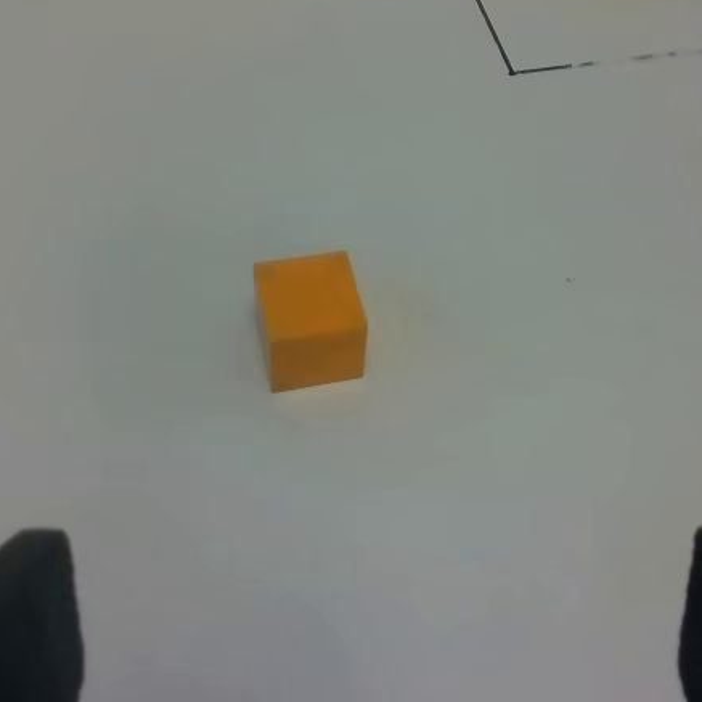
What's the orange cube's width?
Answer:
Around 1.6 inches.
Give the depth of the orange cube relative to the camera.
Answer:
Around 15.3 inches.
